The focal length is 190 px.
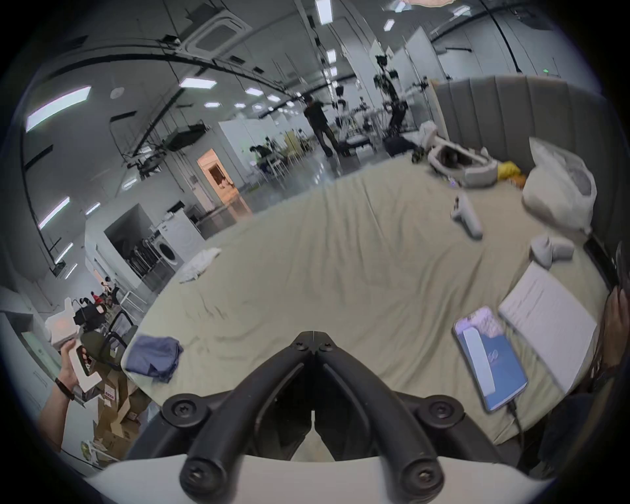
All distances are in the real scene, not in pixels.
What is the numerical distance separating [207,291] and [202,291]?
37 millimetres

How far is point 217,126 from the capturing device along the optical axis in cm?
544.5

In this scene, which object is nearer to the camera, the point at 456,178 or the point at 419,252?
the point at 419,252

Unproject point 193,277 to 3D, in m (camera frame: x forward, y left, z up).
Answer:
(0.810, 0.618, -0.126)

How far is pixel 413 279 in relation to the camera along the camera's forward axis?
319 mm

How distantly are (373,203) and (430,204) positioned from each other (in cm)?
19.2

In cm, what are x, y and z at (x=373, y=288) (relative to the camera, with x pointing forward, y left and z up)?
(34.6, -11.4, -7.1)

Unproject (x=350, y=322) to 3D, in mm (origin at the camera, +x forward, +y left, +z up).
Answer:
(314, -63, -125)

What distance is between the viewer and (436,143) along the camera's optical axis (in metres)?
0.62

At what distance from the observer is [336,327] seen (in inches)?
12.51

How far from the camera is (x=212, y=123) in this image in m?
5.46

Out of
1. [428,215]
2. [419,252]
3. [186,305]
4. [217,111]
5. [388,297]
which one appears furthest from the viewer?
[217,111]

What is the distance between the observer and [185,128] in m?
4.59

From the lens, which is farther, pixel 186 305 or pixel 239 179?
pixel 239 179

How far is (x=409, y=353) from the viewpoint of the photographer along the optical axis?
0.23 metres

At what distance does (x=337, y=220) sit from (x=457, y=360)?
20.33 inches

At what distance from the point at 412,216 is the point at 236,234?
3.026 feet

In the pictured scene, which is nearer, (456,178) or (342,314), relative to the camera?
(342,314)

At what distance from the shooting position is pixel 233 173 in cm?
645.9

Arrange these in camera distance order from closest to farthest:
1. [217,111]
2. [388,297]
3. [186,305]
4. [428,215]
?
[388,297] → [428,215] → [186,305] → [217,111]

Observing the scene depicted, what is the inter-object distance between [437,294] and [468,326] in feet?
0.27

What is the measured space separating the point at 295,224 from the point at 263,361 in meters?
0.53

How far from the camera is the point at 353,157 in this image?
3.41 meters
